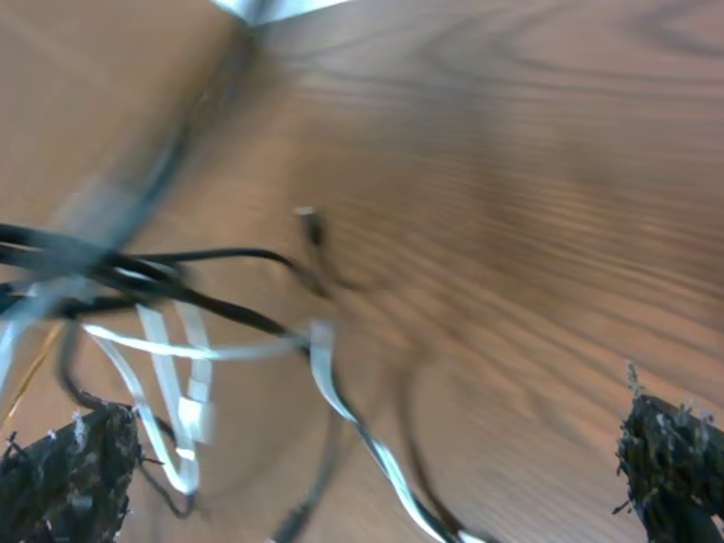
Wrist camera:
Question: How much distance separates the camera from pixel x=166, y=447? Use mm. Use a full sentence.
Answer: The distance from the camera to pixel x=166, y=447 is 447 mm.

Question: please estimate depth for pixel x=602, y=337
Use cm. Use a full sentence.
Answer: The distance between the lens and pixel x=602, y=337 is 23.6 cm.

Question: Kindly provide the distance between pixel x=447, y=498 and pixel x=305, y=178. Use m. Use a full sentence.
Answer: As the crow flies, pixel x=447, y=498 to pixel x=305, y=178 is 0.333 m.

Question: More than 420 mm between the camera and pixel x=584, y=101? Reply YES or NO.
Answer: NO.

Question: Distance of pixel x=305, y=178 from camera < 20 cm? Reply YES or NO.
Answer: NO.

